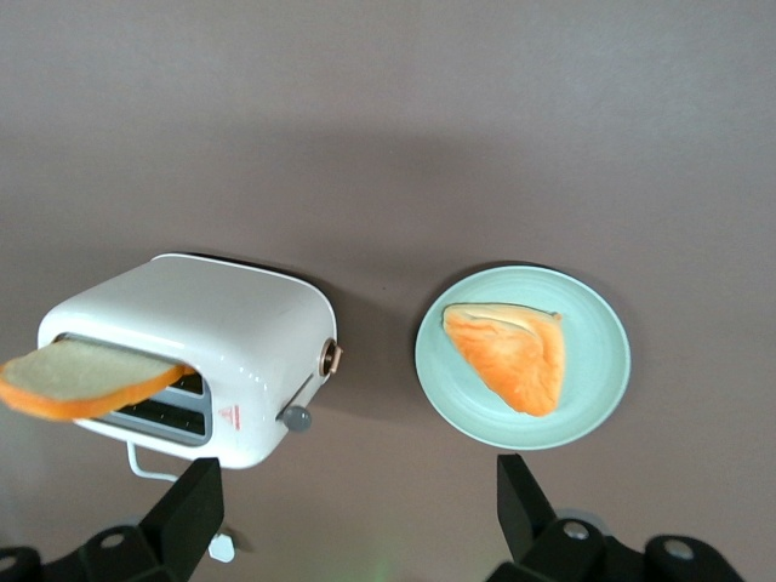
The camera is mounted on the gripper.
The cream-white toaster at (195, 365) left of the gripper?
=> yes
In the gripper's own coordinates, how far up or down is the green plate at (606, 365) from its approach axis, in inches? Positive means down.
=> 2.1
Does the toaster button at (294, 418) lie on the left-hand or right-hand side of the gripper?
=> left
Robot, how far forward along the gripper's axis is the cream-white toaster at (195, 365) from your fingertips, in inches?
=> 8.0
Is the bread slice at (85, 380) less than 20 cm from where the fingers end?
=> no
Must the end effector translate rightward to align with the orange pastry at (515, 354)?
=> yes
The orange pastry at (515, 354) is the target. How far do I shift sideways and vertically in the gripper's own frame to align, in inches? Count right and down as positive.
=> 4.7, 1.5
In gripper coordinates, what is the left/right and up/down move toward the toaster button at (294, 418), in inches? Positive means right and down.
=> -2.8, 3.1
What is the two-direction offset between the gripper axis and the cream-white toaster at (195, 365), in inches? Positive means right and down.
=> -5.7, 1.2
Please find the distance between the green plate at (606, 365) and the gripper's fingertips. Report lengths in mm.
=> 358
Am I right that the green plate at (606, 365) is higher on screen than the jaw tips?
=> yes
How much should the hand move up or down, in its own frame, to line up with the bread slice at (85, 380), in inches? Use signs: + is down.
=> 1.3
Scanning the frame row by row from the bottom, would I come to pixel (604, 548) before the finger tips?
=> yes
